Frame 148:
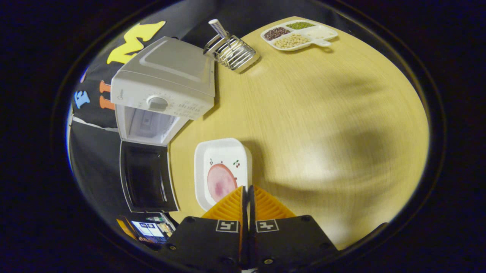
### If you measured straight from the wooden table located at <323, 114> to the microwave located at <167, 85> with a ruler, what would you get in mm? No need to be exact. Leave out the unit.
249

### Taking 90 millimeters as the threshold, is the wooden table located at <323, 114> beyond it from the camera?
yes

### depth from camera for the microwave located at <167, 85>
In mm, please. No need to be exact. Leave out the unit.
168

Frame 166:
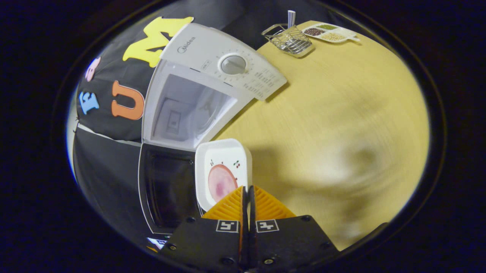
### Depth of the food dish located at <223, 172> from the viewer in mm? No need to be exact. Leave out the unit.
198

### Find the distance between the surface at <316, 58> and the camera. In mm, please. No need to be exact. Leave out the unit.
177

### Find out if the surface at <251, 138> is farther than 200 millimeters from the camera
yes

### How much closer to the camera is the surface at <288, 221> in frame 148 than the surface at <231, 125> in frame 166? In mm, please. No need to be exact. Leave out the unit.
284

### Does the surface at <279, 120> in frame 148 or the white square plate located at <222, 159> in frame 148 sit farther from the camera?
white square plate located at <222, 159> in frame 148

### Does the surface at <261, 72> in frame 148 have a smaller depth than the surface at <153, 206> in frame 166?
yes

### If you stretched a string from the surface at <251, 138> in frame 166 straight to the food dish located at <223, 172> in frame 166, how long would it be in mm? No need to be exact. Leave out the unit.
115

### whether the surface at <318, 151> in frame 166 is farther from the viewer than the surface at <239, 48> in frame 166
yes

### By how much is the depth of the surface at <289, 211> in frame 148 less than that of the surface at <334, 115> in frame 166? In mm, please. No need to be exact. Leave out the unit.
67

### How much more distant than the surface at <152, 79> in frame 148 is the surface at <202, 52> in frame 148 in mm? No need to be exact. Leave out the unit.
150

